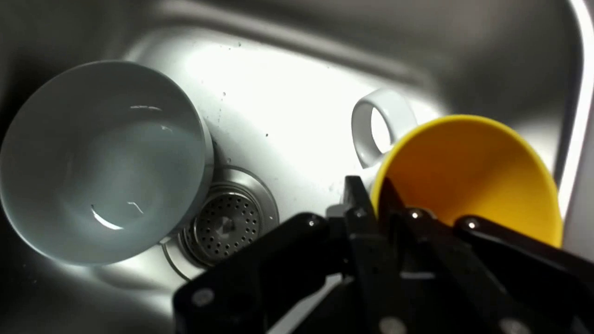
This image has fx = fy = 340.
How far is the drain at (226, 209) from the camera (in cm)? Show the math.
True size ~ 10.2 cm
Endpoints: (179, 241), (264, 185)
Apparent size = sqrt((264 - 179)**2 + (241 - 185)**2) = 102 px
Depth = focal length * true size / apparent size = 340 * 10.2 / 102 = 34.0 cm
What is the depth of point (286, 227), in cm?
11.7
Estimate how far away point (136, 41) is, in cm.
36.9
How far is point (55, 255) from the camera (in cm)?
28.0
